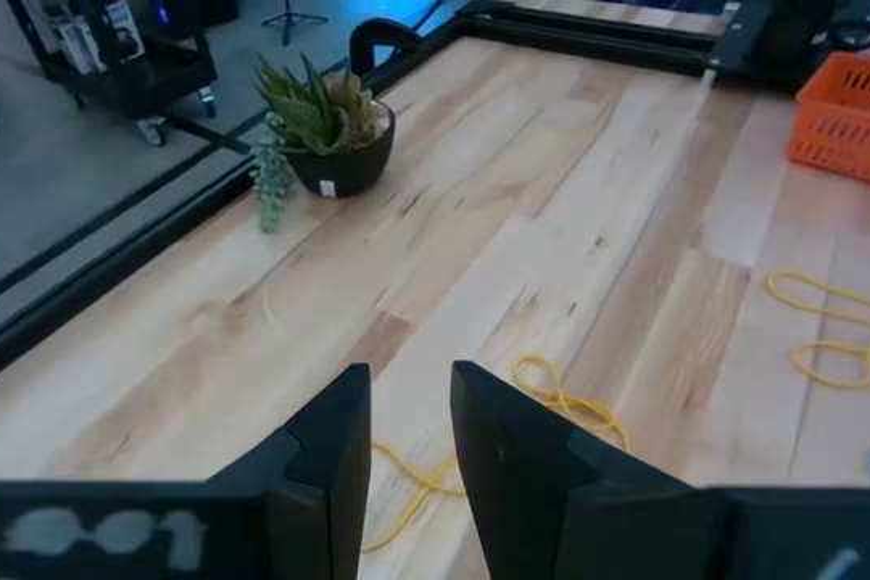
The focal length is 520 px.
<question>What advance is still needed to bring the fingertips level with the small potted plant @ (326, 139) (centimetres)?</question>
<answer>33.7 cm.</answer>
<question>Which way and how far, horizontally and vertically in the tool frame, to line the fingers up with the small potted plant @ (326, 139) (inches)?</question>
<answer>It's 1.7 in to the left and 1.2 in up in the gripper's frame.</answer>
